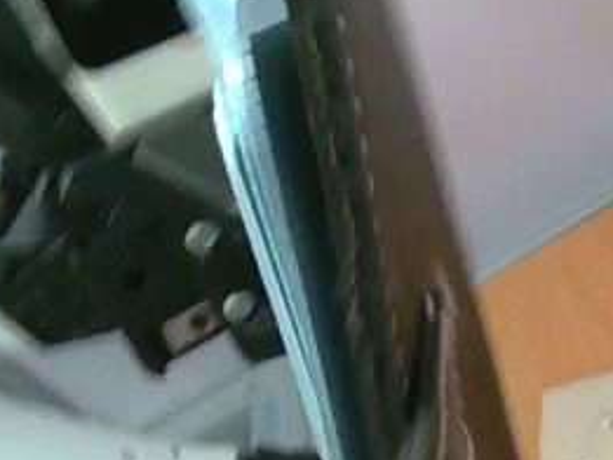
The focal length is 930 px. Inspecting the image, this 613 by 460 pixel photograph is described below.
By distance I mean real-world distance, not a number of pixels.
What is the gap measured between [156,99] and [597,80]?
59.5cm

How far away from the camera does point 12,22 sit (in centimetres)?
29.6

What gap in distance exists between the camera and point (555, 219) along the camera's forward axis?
0.83 meters

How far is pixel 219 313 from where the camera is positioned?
0.815ft

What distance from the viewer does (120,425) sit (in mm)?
930

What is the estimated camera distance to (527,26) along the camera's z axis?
72.9 cm

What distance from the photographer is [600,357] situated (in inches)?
25.41

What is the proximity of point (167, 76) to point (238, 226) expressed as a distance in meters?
0.05

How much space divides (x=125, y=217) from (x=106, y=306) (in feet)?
0.10

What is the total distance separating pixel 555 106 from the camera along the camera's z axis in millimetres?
771

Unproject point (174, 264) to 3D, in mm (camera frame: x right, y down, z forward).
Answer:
(-34, 9, 254)

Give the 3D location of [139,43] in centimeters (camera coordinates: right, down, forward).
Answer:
(-4.0, -4.6, 23.6)

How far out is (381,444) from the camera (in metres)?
0.10

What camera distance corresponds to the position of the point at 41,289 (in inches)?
14.66

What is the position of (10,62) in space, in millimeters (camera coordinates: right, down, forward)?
(-89, -52, 302)

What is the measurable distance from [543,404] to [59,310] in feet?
1.22

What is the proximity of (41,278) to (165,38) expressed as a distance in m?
0.16
